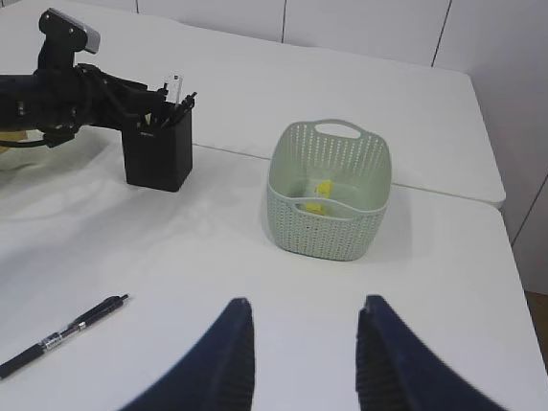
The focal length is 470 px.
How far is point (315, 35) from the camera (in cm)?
121.4
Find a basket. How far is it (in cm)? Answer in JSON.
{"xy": [332, 225], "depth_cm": 55.1}
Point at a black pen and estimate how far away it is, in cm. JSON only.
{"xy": [113, 302], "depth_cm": 49.7}
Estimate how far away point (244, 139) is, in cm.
81.6
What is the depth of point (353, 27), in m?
1.19
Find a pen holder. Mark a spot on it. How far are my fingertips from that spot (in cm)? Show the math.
Where the fingertips would meet: pixel (303, 310), depth ≈ 12.1 cm
Pen holder: pixel (156, 152), depth ≈ 63.7 cm
Forward = object depth - fingertip depth = 63.7 - 12.1 = 51.6 cm
Right of the fingertips ≈ -20.3 cm
Down from the fingertips ≈ -10.5 cm
Straight-line distance = √(forward² + right² + down²) = √(51.6² + (-20.3)² + (-10.5)²) = 56.4 cm
